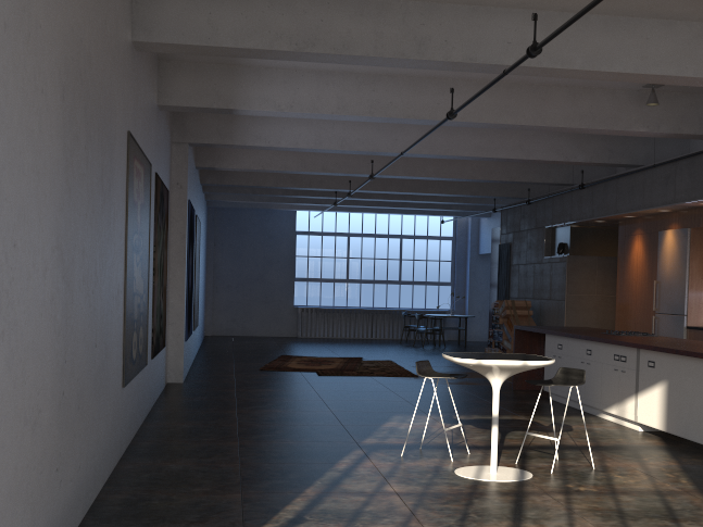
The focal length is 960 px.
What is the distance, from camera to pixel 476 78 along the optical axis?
37.7 feet

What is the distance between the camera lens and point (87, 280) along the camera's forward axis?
19.3ft

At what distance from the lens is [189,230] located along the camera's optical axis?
583 inches

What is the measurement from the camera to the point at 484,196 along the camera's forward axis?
67.0ft

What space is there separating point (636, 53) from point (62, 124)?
18.6 ft

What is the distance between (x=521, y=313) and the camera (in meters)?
18.1

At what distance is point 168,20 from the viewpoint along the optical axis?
8233mm

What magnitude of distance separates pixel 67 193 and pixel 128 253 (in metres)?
3.09

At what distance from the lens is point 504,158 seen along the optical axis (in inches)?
573

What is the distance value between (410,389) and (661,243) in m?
4.39

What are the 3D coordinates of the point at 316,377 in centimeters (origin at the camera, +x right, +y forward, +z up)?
(-55, 1533, -183)

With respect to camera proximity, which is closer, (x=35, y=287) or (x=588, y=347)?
(x=35, y=287)

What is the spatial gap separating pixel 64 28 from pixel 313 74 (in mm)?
6499

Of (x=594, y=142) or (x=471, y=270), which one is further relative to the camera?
(x=471, y=270)

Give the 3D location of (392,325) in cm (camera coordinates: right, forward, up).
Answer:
(118, 2736, -177)

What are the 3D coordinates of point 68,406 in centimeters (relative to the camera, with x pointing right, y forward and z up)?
(-155, 528, -79)

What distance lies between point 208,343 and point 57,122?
18586 mm

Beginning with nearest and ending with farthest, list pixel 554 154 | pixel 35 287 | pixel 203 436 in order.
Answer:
pixel 35 287 < pixel 203 436 < pixel 554 154

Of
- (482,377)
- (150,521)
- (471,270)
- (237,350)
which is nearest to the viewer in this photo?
(150,521)

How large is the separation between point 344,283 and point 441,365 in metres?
9.42

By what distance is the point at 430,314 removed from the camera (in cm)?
2558

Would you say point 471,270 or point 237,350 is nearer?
point 237,350

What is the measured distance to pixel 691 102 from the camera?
1189 cm
